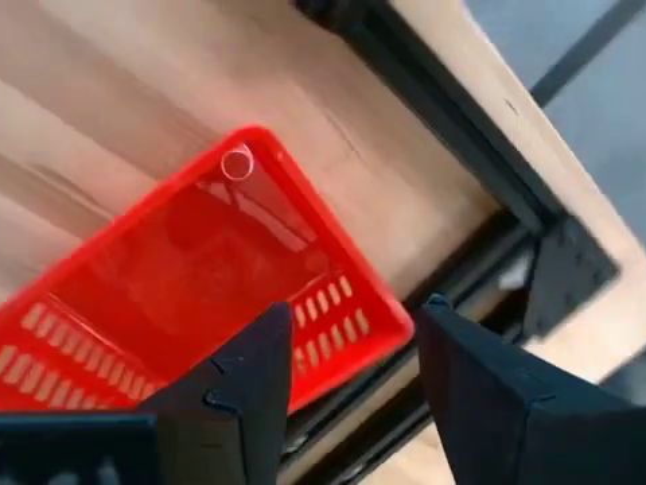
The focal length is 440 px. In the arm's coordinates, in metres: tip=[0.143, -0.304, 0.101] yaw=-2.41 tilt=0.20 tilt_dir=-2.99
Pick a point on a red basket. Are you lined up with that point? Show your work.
Red basket: at (232, 243)
Where the gripper would land: (301, 177)
Error right in the picture ≈ -0.035 m
Error up in the picture ≈ -0.030 m
Picture right, in the arm's axes = (cos(yaw), sin(yaw)) = (cos(-2.41), sin(-2.41)) = (-0.744, -0.668)
Picture up, in the arm's axes = (-sin(yaw), cos(yaw)) = (0.668, -0.744)
Move = error right * picture right + error up * picture up = -0.035 * (-0.744, -0.668) + (-0.030) * (0.668, -0.744) = (0.006, 0.046) m
Goal = tip + move = (0.143, -0.304) + (0.006, 0.046) = (0.149, -0.258) m
Distance to move = sqrt(0.006^2 + 0.046^2) = 0.046 m
Lined up (within 0.02 m)? 0.046 >= 0.02, so no
